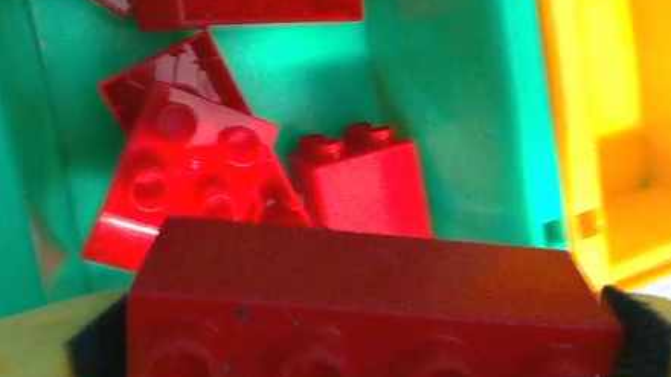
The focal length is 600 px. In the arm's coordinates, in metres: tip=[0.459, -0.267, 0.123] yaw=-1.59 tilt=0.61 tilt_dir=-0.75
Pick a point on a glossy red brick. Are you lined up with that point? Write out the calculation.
Glossy red brick: pixel (365, 327)
Going straight down, the gripper lands at: (372, 322)
Error right in the picture: about -0.008 m
Error up in the picture: about 0.007 m
Picture right, in the arm's axes = (cos(yaw), sin(yaw)) = (cos(-1.59), sin(-1.59)) = (-0.019, -1.000)
Picture up, in the arm's axes = (-sin(yaw), cos(yaw)) = (1.000, -0.019)
Move = error right * picture right + error up * picture up = -0.008 * (-0.019, -1.000) + 0.007 * (1.000, -0.019) = (0.007, 0.008) m
New position = tip + move = (0.459, -0.267) + (0.007, 0.008) = (0.466, -0.259) m
Distance to move = sqrt(0.007^2 + 0.008^2) = 0.011 m
Lined up (within 0.02 m)? 0.011 < 0.02, so yes
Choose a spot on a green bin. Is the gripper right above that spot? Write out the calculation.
Green bin: pixel (441, 14)
Going straight down, the gripper lands at: (372, 322)
Error right in the picture: about 0.043 m
Error up in the picture: about 0.056 m
Picture right, in the arm's axes = (cos(yaw), sin(yaw)) = (cos(-1.59), sin(-1.59)) = (-0.019, -1.000)
Picture up, in the arm's axes = (-sin(yaw), cos(yaw)) = (1.000, -0.019)
Move = error right * picture right + error up * picture up = 0.043 * (-0.019, -1.000) + 0.056 * (1.000, -0.019) = (0.055, -0.044) m
New position = tip + move = (0.459, -0.267) + (0.055, -0.044) = (0.514, -0.311) m
Distance to move = sqrt(0.055^2 + (-0.044)^2) = 0.070 m
Lined up (within 0.02 m)? 0.070 >= 0.02, so no
